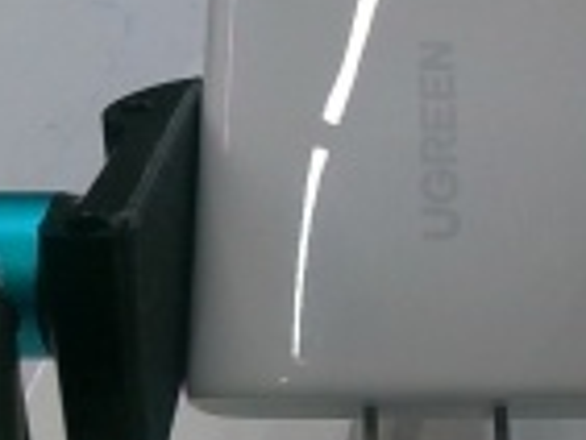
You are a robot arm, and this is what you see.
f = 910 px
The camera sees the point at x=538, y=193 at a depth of 82 mm.
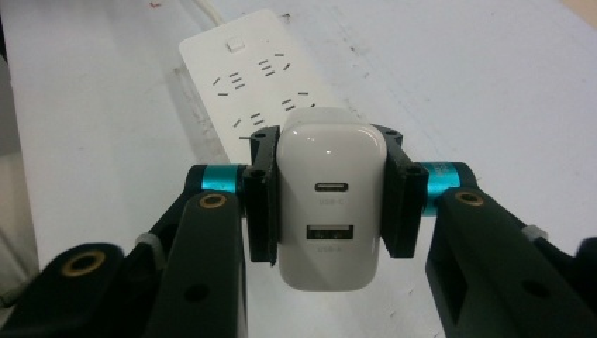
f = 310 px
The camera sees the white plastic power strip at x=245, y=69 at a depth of 239 mm.
